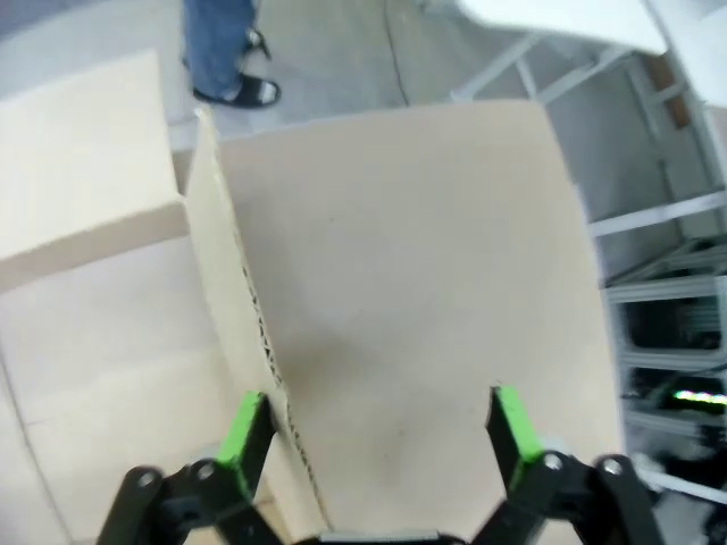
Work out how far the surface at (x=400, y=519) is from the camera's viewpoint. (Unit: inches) 14
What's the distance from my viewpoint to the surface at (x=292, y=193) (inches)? 14
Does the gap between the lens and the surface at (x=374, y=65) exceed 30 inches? Yes.
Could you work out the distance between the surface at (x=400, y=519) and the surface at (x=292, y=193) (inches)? 13
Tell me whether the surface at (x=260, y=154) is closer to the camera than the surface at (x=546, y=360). Yes.
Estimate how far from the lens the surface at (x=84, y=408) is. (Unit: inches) 11
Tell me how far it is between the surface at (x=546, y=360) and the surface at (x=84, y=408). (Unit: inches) 18
